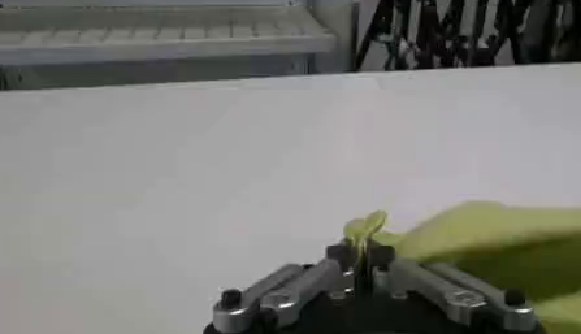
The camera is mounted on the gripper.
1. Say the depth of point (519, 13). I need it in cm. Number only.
137.9
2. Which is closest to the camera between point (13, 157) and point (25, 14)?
point (13, 157)
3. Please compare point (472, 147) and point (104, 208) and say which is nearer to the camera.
point (104, 208)
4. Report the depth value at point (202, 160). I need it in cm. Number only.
41.2
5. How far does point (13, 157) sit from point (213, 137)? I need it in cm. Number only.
17.9
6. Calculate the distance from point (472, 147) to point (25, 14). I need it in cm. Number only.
124.0
